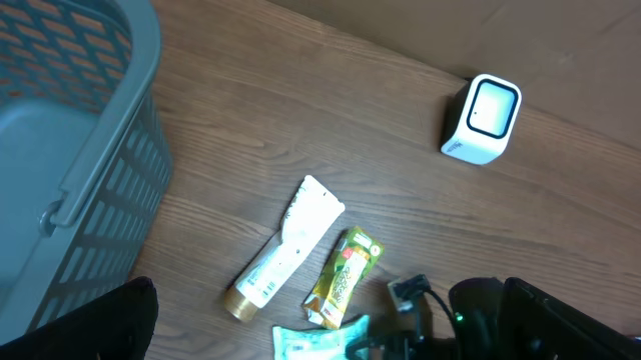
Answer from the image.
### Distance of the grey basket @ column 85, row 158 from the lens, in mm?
196

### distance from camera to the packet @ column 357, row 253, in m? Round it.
0.44

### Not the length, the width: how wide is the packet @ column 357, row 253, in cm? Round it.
5

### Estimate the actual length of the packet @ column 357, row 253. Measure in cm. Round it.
14

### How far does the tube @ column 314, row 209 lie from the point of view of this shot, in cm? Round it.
46

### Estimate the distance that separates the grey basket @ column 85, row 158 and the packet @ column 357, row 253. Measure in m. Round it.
0.33

